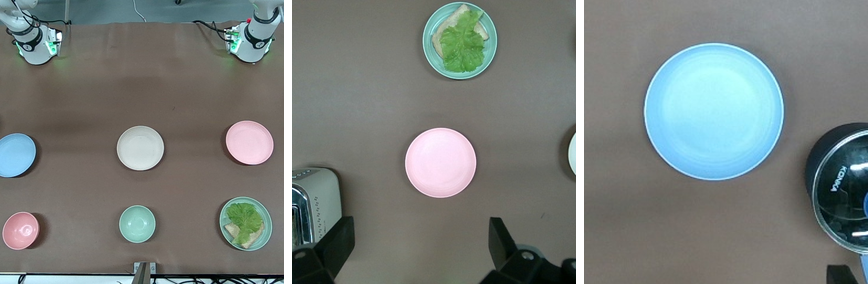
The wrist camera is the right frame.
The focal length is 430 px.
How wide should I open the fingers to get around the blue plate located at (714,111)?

The span of the blue plate located at (714,111) from edge to edge is 20.3 centimetres.

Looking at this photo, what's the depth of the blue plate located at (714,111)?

The range from the camera to the blue plate located at (714,111) is 63.7 centimetres.

